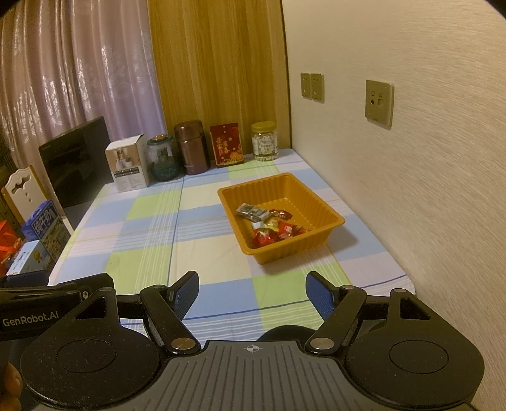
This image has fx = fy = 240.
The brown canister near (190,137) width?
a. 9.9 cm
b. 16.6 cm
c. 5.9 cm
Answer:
a
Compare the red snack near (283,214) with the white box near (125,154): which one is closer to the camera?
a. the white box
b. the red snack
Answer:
b
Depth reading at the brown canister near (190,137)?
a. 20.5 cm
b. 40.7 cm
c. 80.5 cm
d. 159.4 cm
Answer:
c
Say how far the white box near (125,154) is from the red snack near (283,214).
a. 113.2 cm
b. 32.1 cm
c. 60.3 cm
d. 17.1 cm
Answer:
c
